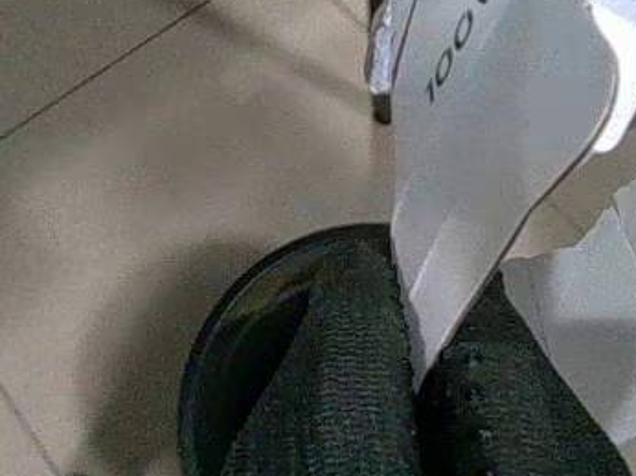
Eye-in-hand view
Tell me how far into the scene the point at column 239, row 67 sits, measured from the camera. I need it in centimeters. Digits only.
82.3
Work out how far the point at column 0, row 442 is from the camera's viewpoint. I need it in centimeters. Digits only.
69.9
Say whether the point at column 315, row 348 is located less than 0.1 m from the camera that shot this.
yes
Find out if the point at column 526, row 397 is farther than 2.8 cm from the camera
yes
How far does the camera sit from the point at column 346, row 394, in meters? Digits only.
0.062
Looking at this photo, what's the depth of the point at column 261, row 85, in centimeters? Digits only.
81.4
